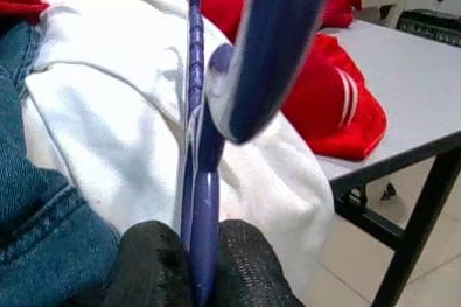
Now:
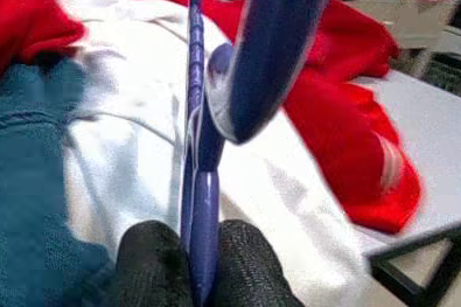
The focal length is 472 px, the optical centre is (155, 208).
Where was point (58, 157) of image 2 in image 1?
[17, 105]
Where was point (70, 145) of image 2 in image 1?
[29, 95]
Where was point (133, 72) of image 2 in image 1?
[85, 23]
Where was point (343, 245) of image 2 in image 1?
[308, 173]
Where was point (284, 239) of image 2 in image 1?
[245, 165]
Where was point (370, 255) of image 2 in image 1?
[335, 180]
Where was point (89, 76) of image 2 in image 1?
[44, 35]
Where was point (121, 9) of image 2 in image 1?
out of view
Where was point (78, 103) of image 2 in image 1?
[34, 59]
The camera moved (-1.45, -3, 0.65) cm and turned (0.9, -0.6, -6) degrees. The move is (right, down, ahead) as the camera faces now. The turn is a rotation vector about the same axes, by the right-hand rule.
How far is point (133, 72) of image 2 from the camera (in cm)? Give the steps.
In image 1: (85, 23)
Lens distortion: small
Without the rotation = (85, 23) rotated by (-0.9, 0.6, 6) degrees = (110, 26)
Parallax in y = 26 - 72 = -46 px
Pixels from centre = 26 - 208 = -182 px
Depth = (focal length * move down - pixels from centre * move ahead) / parallax = (472 * (-3) - (-182) * 0.65) / (-46) = (-1416 - (-118.3)) / (-46) = -1297.7 / (-46) = 28.2 cm
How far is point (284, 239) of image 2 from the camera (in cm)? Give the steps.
In image 1: (245, 165)
Lens distortion: small
Without the rotation = (245, 165) rotated by (-0.9, 0.6, 6) degrees = (254, 182)
Parallax in y = 182 - 239 = -57 px
Pixels from centre = 182 - 208 = -26 px
Depth = (focal length * move down - pixels from centre * move ahead) / parallax = (472 * (-3) - (-26) * 0.65) / (-57) = (-1416 - (-16.9)) / (-57) = -1399.1 / (-57) = 24.5 cm
